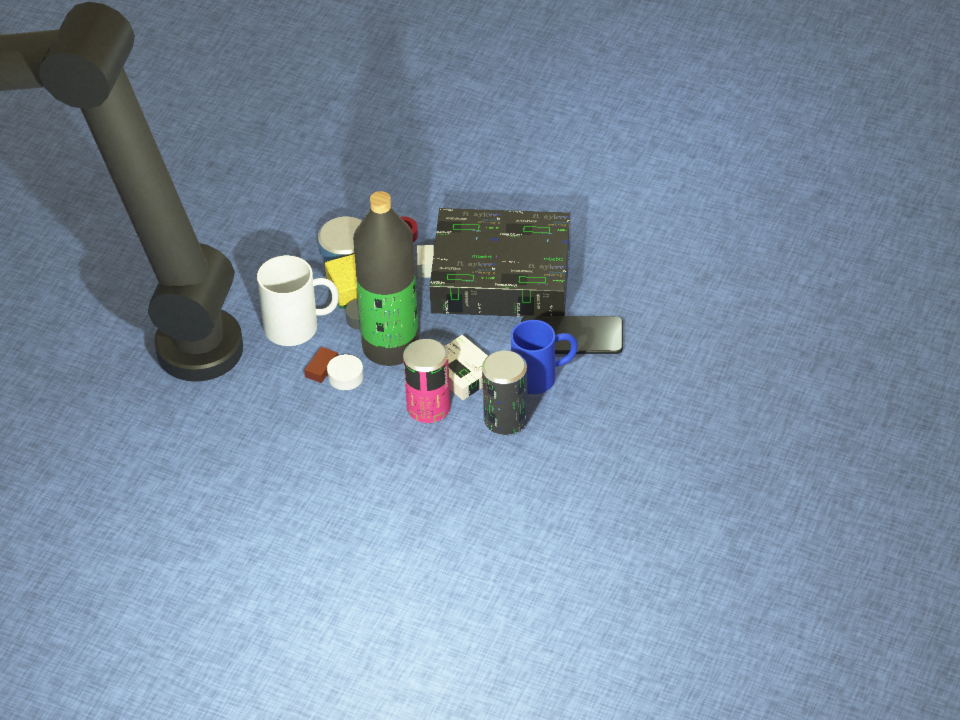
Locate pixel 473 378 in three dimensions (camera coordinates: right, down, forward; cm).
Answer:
(-1.0, 2.8, 422.3)

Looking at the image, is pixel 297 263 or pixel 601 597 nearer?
pixel 601 597

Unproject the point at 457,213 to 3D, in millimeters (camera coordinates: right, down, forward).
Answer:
(-35, -231, 4419)

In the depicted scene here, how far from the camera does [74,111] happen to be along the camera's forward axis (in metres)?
4.698

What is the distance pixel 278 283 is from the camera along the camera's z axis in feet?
14.194

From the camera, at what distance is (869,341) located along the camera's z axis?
429.2 cm

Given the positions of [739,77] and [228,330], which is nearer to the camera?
[228,330]

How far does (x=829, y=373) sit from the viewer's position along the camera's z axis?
424.8cm

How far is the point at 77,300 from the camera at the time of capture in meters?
4.395

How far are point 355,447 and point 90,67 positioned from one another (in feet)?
2.341

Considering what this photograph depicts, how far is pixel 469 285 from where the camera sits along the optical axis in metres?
4.310

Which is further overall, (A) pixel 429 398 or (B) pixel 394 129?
(B) pixel 394 129

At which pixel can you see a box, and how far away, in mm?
[500, 262], 4343 mm

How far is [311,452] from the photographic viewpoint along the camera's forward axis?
4.167 metres

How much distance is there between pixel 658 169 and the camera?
4565 millimetres

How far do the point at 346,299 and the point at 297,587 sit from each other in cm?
55.5

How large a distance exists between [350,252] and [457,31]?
59.0cm

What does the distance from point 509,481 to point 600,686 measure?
39.3cm
